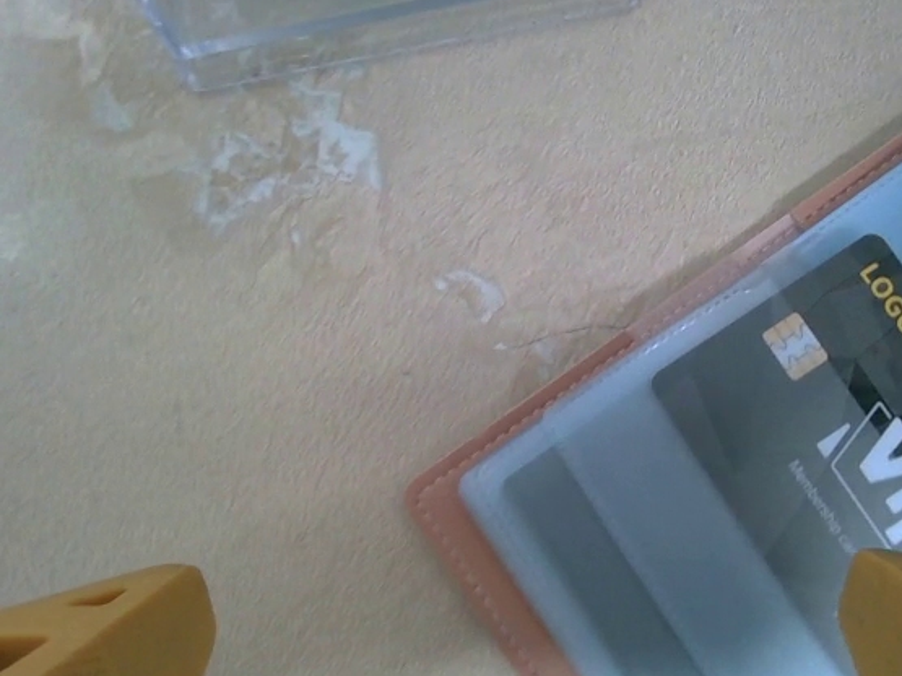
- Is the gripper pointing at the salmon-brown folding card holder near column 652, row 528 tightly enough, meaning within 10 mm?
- no
